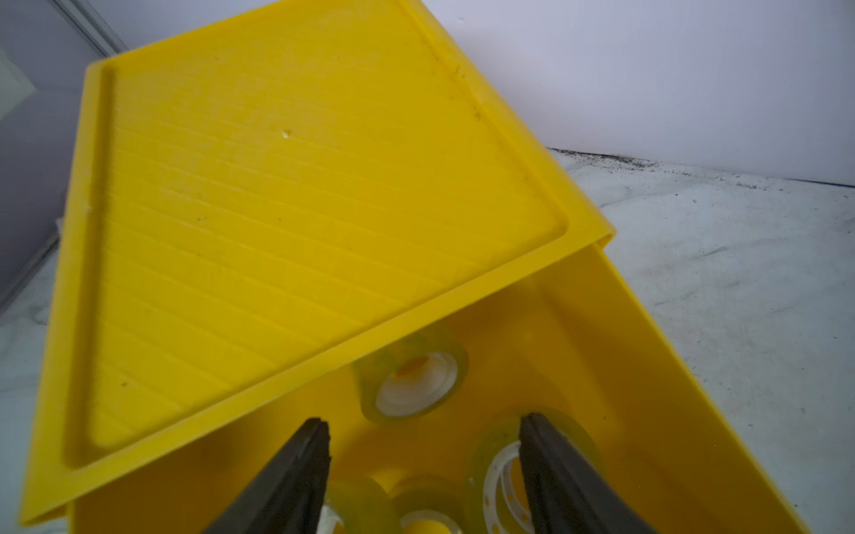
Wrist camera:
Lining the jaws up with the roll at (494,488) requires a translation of 2.4 cm right and 2.2 cm down.
